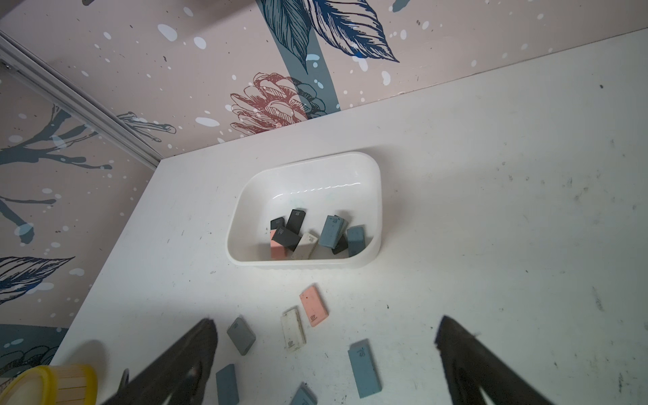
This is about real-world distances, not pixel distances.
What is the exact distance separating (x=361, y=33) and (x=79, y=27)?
0.58 m

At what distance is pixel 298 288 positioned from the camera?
348 millimetres

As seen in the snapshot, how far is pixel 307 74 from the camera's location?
0.50 meters

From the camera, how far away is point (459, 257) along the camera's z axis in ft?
0.95

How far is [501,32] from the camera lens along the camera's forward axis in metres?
0.41

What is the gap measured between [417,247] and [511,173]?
16.2 cm

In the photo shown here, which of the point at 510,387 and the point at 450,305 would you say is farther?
the point at 450,305

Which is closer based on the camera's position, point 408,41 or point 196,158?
point 408,41

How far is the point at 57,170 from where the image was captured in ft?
1.80

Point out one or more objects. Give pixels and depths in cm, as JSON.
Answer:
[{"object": "white eraser", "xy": [293, 329], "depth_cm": 31.1}, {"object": "grey eraser", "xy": [240, 335], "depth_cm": 33.4}, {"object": "pink eraser", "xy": [314, 305], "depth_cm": 31.6}]

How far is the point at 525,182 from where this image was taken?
11.93 inches

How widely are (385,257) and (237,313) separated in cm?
24.8

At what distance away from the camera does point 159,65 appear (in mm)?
518

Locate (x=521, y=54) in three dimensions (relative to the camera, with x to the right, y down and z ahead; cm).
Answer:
(36.5, -25.4, 42.2)

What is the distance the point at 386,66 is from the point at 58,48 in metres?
0.72

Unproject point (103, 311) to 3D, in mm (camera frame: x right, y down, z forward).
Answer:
(-471, 219, 480)

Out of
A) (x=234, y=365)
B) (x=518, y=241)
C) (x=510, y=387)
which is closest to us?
(x=510, y=387)

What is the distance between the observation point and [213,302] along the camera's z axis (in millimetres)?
390
